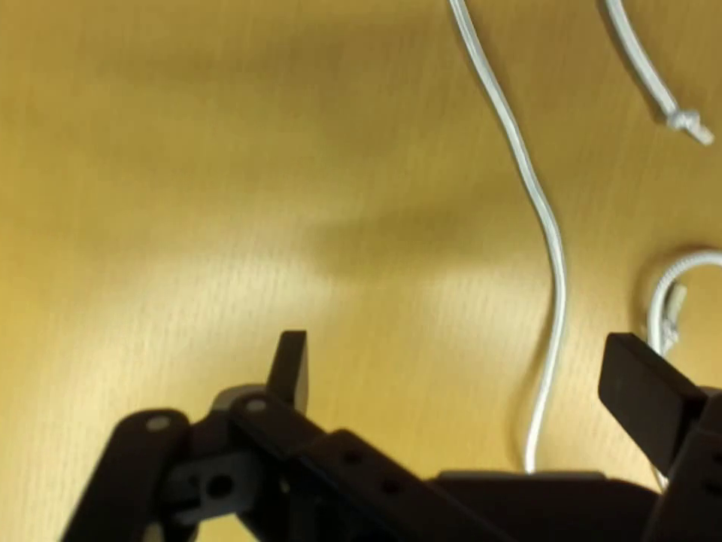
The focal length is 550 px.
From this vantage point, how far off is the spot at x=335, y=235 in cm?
28.9 cm
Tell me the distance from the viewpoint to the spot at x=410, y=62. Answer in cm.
27.4 cm
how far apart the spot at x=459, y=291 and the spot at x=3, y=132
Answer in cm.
25.3 cm
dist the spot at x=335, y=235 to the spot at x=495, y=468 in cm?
15.7 cm
